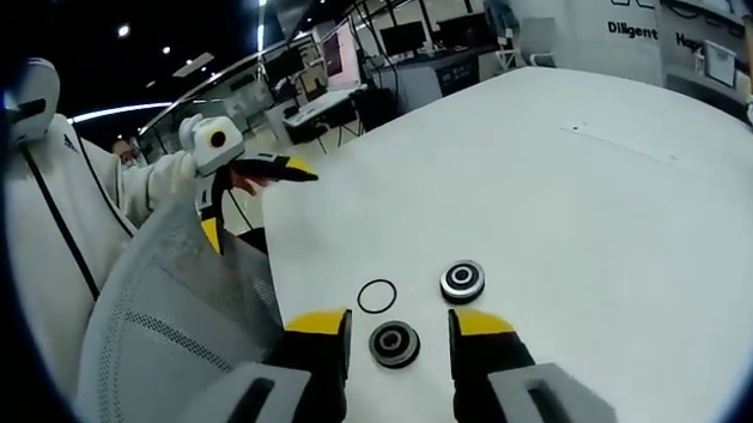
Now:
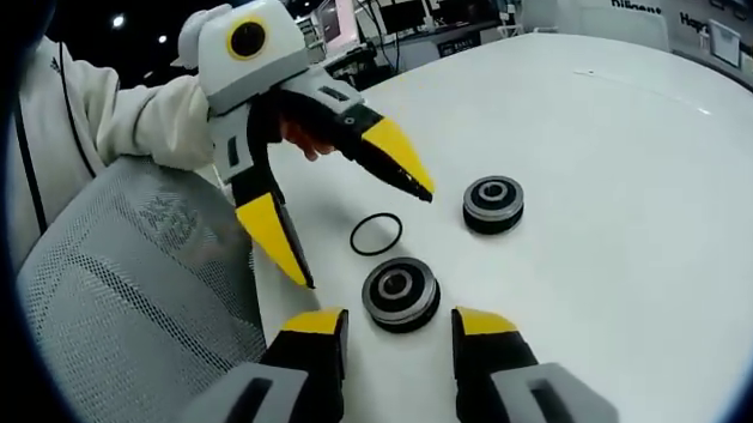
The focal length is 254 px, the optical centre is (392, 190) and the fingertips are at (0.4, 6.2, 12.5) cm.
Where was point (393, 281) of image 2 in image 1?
[389, 338]
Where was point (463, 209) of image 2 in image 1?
[441, 287]
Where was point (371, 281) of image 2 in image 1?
[374, 337]
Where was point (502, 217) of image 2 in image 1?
[469, 294]
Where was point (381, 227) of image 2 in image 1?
[380, 291]
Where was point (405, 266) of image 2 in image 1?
[397, 328]
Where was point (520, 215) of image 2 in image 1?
[482, 289]
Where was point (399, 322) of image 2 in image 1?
[393, 363]
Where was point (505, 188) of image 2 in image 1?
[471, 272]
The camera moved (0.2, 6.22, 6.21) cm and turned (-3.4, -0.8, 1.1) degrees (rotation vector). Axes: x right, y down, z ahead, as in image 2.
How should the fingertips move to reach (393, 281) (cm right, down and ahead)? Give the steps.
Same point in image 1: (389, 338)
Lens distortion: too large to triangulate
Estimated depth ≈ 13.1 cm
Right of the camera ≈ 0.0 cm
Down from the camera ≈ 4.9 cm
From the fingertips = (right, down, depth) - fingertips = (0.0, 4.9, 13.1) - (0.4, 6.2, 12.5) = (-0.4, -1.3, 0.6) cm
Between the fingers? maybe
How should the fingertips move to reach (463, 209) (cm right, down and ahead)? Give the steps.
Same point in image 1: (441, 287)
Lens distortion: too large to triangulate
Estimated depth ≈ 16.7 cm
Right of the camera = (x - centre x) · depth / focal length = (463 - 392) · 16.7 / 254 = 4.7 cm
Down from the camera = (y - centre y) · depth / focal length = (209 - 190) · 16.7 / 254 = 1.2 cm
From the fingertips = (right, down, depth) - fingertips = (4.7, 1.2, 16.7) - (0.4, 6.2, 12.5) = (4.3, -5.0, 4.2) cm
Between the fingers? no
